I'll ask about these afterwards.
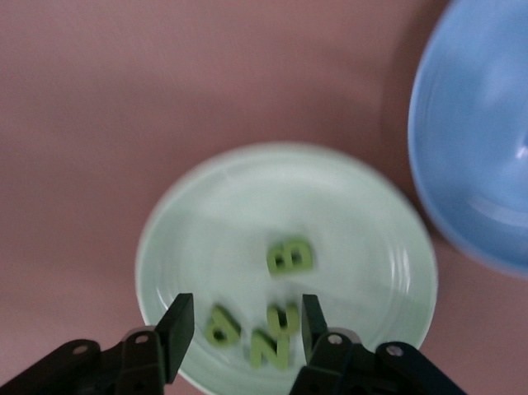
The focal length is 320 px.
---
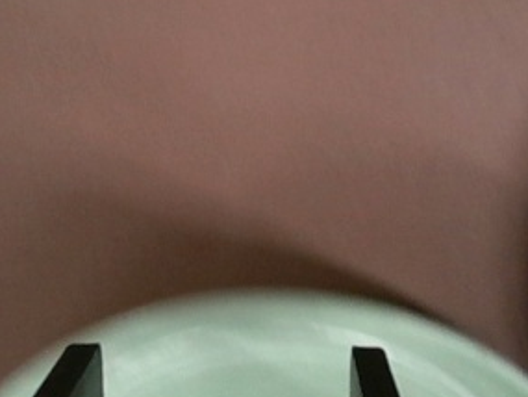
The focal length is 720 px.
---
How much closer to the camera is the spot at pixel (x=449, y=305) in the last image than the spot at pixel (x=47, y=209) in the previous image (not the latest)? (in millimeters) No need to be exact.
36
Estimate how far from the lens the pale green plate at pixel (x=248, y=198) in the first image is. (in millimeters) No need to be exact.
218
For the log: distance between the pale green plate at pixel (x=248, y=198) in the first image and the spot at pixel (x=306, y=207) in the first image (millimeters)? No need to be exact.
40
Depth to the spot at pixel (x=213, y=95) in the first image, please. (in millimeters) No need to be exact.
208
